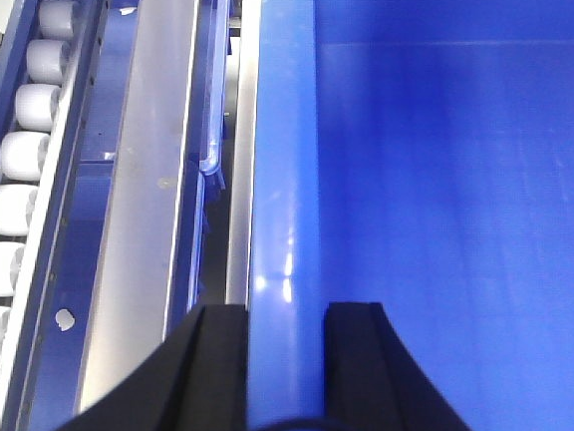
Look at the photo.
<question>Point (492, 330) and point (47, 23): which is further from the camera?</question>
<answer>Point (47, 23)</answer>
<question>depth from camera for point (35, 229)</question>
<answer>283 mm</answer>
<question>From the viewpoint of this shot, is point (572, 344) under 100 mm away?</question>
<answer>No</answer>
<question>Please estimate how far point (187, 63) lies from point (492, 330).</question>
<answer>223 mm</answer>
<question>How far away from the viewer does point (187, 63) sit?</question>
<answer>291 mm</answer>
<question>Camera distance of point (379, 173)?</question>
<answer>291 mm</answer>
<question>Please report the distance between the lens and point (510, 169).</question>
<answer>291 mm</answer>
